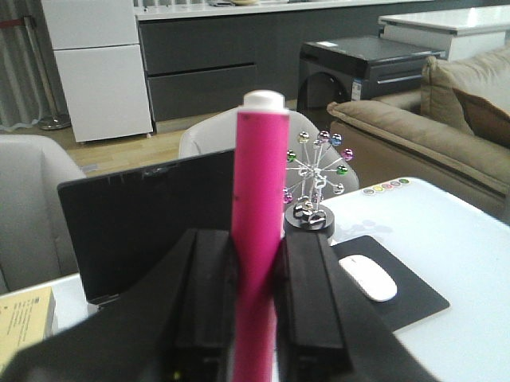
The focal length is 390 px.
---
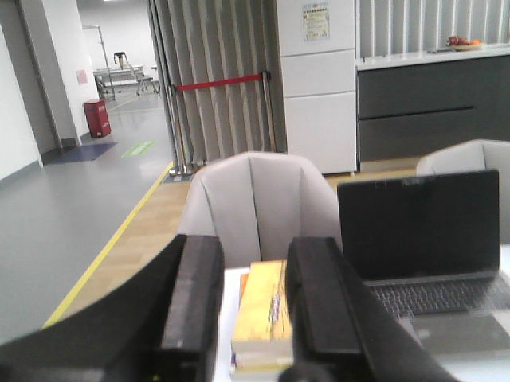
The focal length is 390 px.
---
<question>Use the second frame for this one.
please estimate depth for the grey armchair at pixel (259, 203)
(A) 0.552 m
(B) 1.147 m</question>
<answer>B</answer>
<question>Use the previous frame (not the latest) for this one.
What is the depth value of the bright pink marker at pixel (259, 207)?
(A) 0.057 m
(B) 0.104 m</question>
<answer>B</answer>
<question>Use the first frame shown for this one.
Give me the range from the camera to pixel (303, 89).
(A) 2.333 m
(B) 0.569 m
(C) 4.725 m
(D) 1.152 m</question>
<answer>A</answer>
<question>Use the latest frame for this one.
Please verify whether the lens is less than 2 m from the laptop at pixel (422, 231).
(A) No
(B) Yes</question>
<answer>B</answer>
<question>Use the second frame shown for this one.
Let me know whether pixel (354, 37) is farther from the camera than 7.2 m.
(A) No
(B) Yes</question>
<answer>A</answer>
